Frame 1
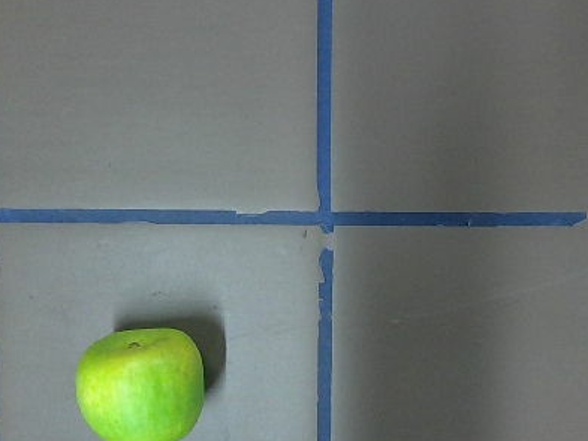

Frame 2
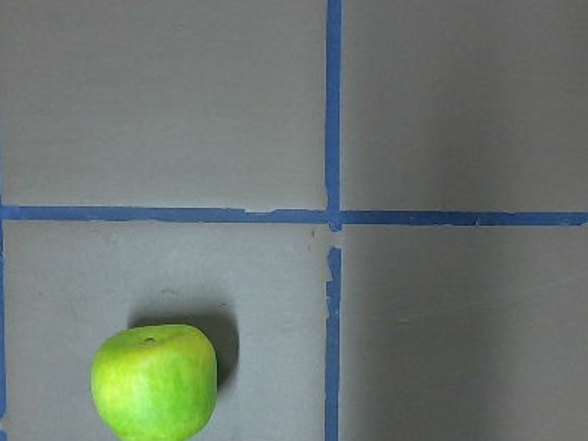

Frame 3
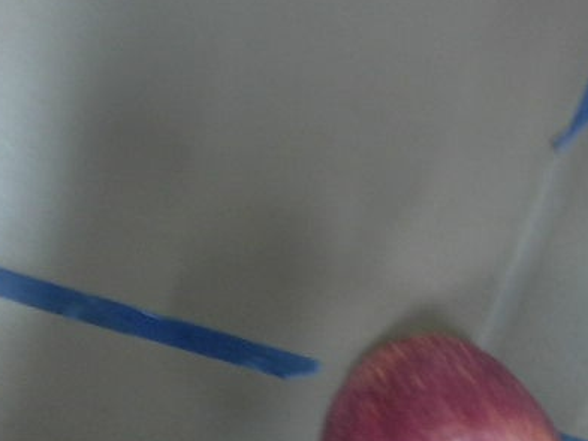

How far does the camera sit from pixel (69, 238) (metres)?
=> Approx. 0.231m
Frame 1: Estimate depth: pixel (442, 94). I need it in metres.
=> Approx. 0.477m
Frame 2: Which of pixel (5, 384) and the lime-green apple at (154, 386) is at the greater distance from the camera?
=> Pixel (5, 384)
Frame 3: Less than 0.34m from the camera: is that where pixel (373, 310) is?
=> Yep
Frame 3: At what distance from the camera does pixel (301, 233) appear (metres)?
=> Approx. 0.232m
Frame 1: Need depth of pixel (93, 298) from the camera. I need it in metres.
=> Approx. 0.504m
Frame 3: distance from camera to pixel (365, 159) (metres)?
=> Approx. 0.226m
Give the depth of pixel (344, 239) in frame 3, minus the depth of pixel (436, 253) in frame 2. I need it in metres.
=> -0.255m
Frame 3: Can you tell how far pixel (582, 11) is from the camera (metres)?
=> Approx. 0.215m
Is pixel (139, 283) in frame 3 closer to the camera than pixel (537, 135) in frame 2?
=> Yep
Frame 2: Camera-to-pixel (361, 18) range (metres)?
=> Approx. 0.476m
